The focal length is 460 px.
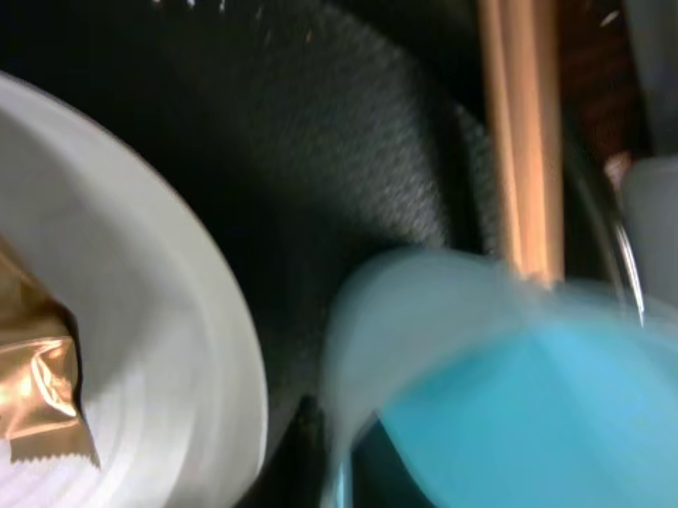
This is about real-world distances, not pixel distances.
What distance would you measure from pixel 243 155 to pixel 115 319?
63 mm

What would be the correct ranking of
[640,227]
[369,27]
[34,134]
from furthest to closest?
[640,227]
[369,27]
[34,134]

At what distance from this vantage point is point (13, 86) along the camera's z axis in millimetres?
108

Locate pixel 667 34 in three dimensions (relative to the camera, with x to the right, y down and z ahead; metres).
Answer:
(0.100, -0.067, 0.139)

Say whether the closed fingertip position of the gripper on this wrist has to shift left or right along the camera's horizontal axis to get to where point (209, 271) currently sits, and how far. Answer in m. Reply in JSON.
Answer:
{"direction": "left", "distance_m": 0.035}

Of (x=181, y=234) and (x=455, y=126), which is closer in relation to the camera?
(x=181, y=234)

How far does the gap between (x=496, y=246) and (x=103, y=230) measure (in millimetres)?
130

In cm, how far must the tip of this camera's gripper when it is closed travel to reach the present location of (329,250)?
6.7

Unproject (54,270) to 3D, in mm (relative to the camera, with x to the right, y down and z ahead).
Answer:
(-81, 5, 130)

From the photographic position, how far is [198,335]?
14.2cm

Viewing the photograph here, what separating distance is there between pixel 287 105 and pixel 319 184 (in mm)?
26

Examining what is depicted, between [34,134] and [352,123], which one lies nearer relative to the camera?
[34,134]

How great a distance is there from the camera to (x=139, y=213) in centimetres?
12.9

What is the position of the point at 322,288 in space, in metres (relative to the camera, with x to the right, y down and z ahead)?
(-0.005, 0.012, 0.154)

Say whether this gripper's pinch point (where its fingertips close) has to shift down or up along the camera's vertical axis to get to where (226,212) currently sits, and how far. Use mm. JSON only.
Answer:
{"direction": "up", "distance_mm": 47}

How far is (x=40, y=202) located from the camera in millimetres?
125

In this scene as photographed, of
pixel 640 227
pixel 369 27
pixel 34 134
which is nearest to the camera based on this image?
pixel 34 134

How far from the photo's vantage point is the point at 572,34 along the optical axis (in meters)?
0.159

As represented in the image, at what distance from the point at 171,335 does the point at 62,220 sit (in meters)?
0.045

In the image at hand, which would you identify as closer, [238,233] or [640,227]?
[238,233]

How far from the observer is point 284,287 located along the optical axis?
0.151 metres

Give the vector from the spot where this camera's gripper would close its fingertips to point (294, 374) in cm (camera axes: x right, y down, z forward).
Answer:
(-1.4, 0.7, 6.1)

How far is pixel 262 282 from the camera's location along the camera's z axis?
0.149 meters

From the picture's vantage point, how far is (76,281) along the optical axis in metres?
0.132

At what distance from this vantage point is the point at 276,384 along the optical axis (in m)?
0.155

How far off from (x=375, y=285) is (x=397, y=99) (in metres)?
0.062

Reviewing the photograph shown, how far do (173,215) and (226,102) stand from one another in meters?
0.039
